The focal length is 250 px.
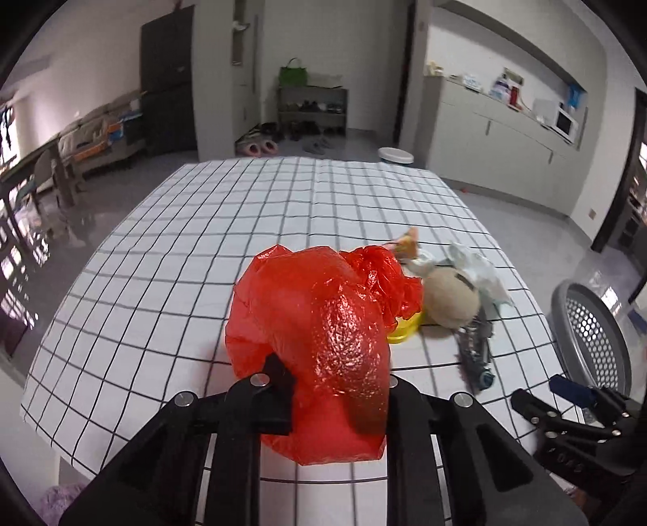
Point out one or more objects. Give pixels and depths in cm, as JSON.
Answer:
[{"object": "red bag", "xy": [324, 324], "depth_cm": 7.8}]

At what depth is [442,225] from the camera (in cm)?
38.0

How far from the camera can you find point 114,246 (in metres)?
0.293

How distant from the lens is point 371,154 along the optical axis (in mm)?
2098

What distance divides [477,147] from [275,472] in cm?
200.0

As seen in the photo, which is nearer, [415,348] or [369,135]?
[415,348]

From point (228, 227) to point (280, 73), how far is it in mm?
2685

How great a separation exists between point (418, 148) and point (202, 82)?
1782 mm

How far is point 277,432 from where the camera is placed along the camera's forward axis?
6.4cm

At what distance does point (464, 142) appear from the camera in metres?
1.380

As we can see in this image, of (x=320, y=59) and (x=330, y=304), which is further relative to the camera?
(x=320, y=59)

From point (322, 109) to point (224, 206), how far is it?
8.641 feet

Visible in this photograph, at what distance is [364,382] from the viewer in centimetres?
7.3

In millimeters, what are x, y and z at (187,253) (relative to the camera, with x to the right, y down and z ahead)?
(-180, -23, 293)

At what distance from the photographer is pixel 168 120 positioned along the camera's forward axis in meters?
1.927

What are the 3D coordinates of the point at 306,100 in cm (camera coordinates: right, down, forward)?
(-20.3, -197.6, 238.3)

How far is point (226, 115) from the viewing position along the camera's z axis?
1.598 metres

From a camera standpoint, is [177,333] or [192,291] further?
[192,291]
